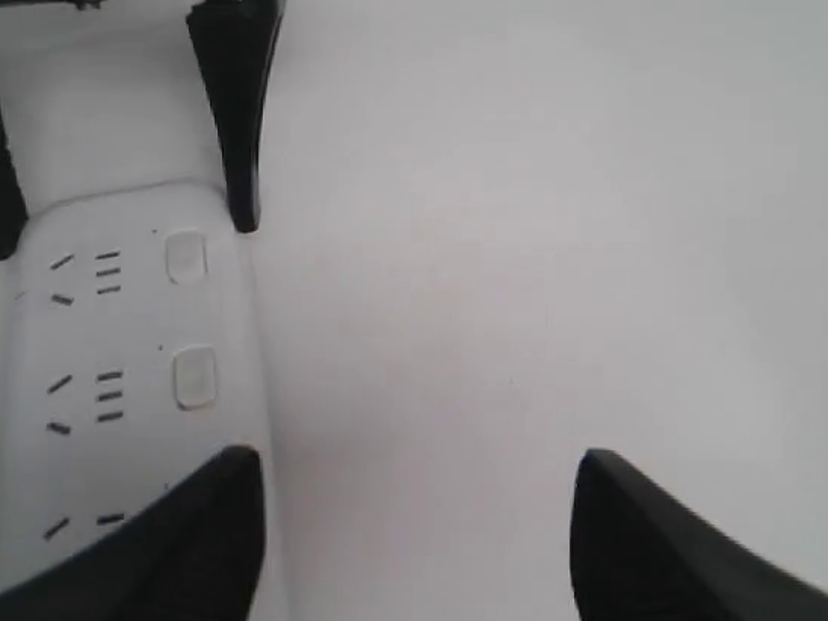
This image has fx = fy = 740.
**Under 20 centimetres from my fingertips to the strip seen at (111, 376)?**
yes

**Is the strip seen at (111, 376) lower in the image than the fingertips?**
no

